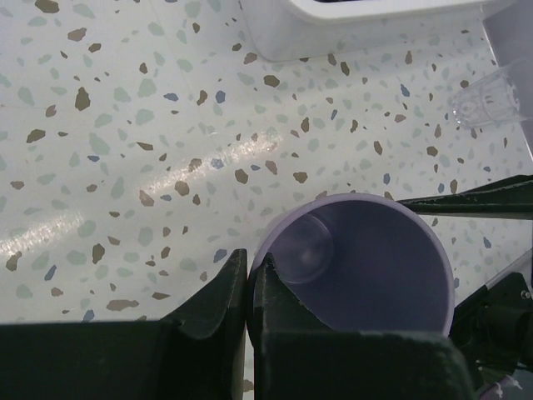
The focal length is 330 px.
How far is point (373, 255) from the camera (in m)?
0.179
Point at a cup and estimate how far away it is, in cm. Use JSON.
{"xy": [360, 258], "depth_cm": 19.0}
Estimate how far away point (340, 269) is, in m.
0.206
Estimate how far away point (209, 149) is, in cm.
38.2
